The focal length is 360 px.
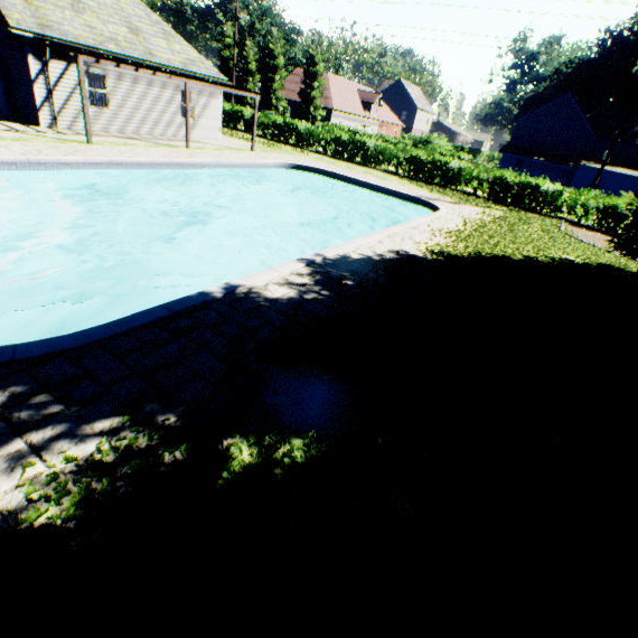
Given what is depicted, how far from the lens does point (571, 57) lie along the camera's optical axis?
72.3m

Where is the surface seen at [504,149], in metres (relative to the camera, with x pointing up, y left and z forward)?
(23.75, -25.97, 49.04)

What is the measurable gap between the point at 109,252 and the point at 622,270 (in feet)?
59.2

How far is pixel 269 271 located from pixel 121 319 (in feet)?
9.70

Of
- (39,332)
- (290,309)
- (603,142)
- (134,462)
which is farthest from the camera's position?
(603,142)

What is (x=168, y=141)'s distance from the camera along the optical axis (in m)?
19.7

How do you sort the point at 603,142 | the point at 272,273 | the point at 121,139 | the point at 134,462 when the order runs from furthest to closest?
the point at 603,142 → the point at 121,139 → the point at 272,273 → the point at 134,462

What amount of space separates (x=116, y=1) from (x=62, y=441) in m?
24.4

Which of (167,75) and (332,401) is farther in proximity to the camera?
(167,75)

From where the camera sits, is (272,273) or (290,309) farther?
(272,273)

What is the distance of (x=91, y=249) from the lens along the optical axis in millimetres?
11975

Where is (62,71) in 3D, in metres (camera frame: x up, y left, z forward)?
(10.76, 11.12, 16.05)

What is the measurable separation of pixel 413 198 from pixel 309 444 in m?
18.0

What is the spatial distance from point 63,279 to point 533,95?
214 ft

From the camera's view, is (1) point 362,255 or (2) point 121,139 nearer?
(1) point 362,255

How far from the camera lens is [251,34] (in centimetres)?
5176

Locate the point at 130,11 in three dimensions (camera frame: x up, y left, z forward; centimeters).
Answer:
(1592, 974, 1902)

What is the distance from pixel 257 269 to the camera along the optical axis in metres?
13.4

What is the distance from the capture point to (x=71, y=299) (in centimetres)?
910

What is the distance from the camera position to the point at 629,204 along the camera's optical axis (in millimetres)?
11861

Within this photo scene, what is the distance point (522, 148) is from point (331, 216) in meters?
44.0

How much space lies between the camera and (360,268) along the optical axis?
27.6 feet

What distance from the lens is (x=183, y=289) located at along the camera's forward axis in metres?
10.8
